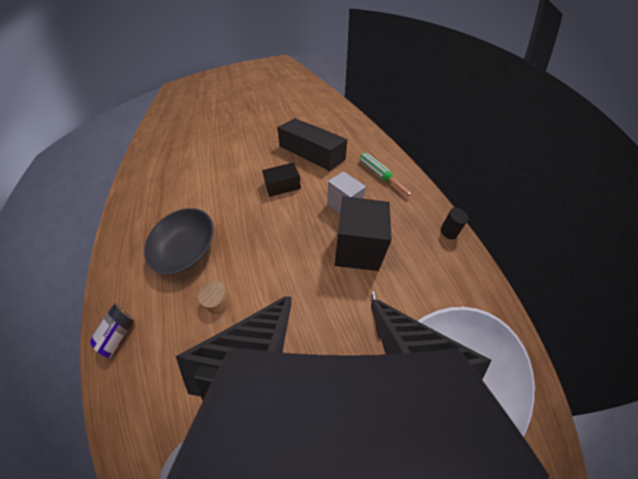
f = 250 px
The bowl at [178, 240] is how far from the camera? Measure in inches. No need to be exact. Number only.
12
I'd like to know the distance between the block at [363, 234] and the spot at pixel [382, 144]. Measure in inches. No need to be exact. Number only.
11
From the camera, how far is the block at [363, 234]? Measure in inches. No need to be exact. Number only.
9
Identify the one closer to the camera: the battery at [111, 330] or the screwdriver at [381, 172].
battery
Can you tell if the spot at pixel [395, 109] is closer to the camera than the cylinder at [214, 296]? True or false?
False.
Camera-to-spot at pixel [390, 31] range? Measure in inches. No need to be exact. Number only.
26
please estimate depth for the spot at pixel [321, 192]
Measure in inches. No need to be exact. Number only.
14
